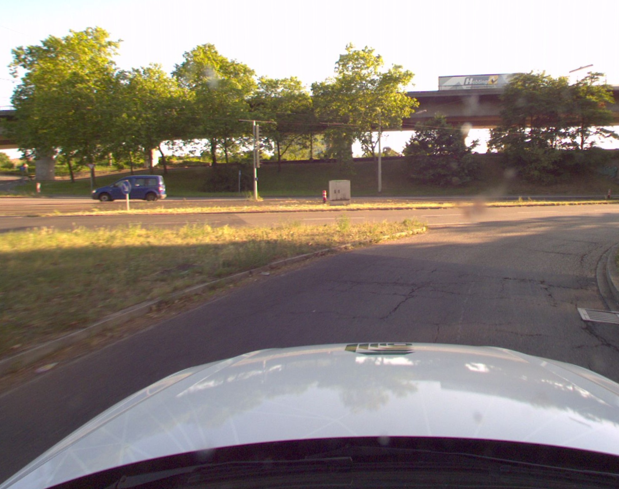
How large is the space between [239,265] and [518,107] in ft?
169

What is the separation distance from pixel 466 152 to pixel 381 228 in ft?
136

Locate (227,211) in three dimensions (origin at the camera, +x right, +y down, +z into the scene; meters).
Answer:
(-3.73, -1.62, 20.32)

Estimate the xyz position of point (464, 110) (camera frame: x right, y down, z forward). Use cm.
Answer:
(2485, -2097, 6074)

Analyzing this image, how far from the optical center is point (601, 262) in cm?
796

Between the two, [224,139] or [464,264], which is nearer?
[464,264]

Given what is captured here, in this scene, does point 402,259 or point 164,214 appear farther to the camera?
point 164,214

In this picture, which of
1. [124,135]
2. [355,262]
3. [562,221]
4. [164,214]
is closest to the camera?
[355,262]

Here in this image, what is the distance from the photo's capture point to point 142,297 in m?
5.61

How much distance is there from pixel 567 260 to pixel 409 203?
61.5 feet

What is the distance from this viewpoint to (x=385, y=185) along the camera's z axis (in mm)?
50917

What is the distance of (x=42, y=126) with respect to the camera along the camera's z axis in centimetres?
4621

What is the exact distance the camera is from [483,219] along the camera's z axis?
56.0ft

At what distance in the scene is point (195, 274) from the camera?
6892mm

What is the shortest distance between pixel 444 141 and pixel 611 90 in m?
28.9

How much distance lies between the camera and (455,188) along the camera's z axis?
48898 millimetres

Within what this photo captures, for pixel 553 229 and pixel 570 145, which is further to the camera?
pixel 570 145

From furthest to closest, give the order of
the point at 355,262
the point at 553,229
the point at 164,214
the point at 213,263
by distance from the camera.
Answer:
the point at 164,214 > the point at 553,229 > the point at 355,262 > the point at 213,263

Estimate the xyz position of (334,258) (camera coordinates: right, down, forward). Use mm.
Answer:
(593, 281, 8837)

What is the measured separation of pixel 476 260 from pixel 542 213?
15101 millimetres

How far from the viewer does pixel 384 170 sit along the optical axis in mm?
56960

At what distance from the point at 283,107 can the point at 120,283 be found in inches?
2047

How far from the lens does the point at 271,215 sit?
63.7ft
